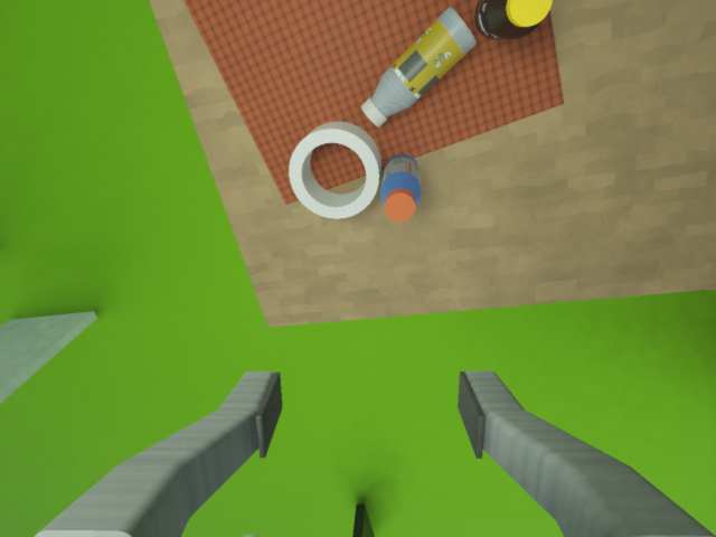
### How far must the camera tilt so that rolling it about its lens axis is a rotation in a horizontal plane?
30°

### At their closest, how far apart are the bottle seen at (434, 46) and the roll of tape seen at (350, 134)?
19 millimetres

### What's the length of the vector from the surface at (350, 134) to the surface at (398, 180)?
81 millimetres

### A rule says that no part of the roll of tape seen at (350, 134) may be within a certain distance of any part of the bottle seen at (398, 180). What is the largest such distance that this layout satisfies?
4 millimetres

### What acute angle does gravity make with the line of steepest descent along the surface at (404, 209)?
90°

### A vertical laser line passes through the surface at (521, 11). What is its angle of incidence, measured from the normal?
0°

